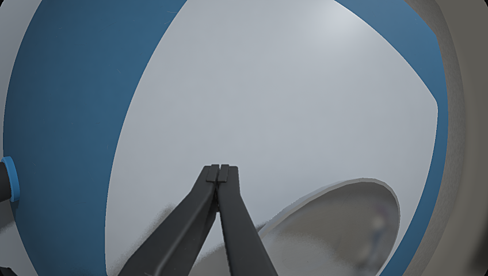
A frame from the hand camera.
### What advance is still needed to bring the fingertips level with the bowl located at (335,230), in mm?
11 mm

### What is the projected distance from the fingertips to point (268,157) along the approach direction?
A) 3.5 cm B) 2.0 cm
A) 3.5 cm

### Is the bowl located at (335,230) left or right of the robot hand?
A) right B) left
A) right

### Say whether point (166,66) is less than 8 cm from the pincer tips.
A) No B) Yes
A) No

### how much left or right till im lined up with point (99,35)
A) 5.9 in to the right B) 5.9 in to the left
B) 5.9 in to the left

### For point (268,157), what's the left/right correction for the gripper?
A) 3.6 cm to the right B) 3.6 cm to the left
A) 3.6 cm to the right

